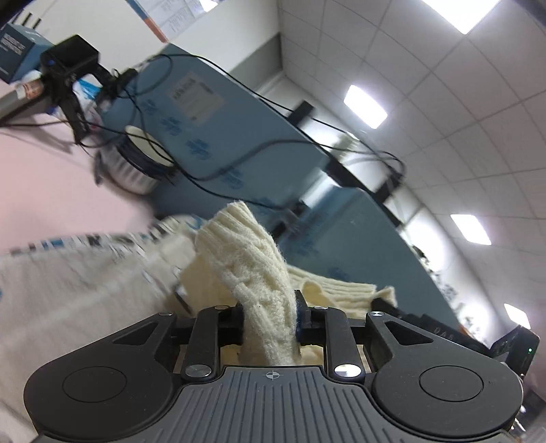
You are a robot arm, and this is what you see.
**Question:** Measure the printed cloth near (68, 272) to the bowl near (136, 160), straight line.
**Answer:** ~257 mm.

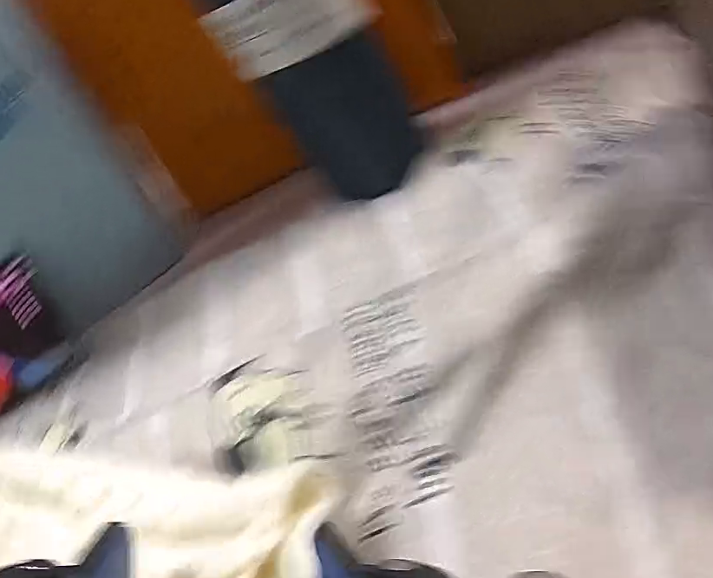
**Question:** Measure the spot at (585, 354) to the spot at (323, 183), straight line.
**Answer:** ~188 mm.

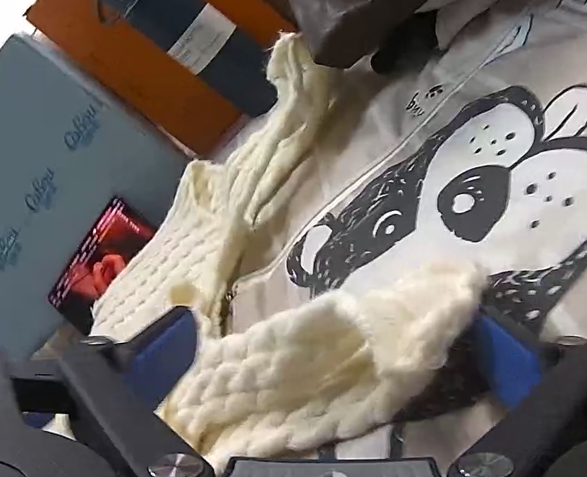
**Question:** Measure the spot at (226, 1) to the spot at (481, 468), straight line.
**Answer:** ~556 mm.

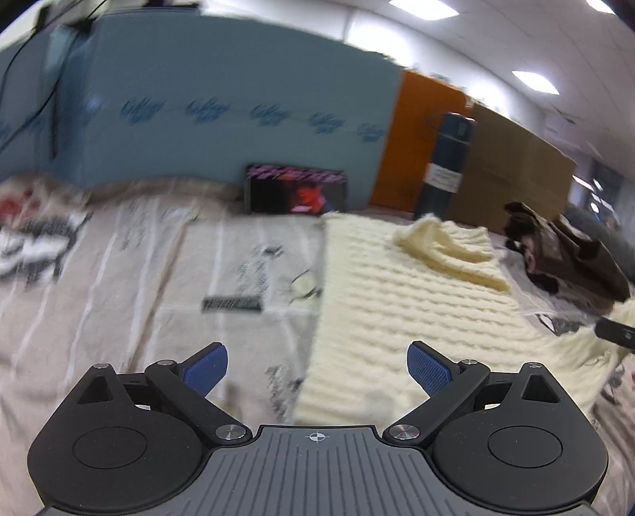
**Question:** Measure the printed sheet near (119, 278) to the crumpled brown garment near (568, 254), straight line.
**Answer:** ~576 mm.

